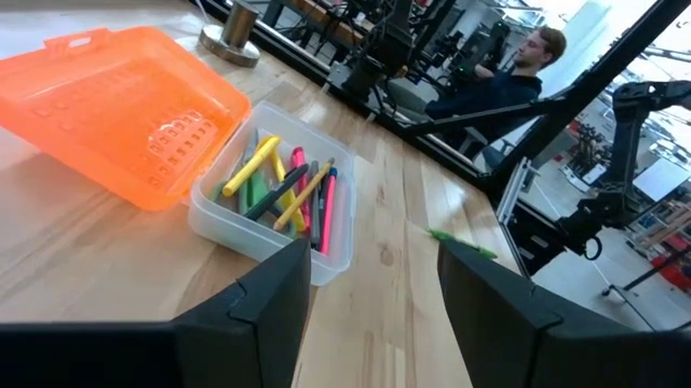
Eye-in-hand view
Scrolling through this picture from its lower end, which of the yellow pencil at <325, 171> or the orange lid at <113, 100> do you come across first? The yellow pencil
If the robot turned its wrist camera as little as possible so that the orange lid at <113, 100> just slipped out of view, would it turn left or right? Right
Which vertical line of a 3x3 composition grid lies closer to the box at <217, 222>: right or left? Left
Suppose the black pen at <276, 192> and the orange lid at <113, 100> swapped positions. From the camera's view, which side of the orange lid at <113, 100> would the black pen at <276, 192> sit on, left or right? Left
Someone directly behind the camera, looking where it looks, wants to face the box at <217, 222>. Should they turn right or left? Left
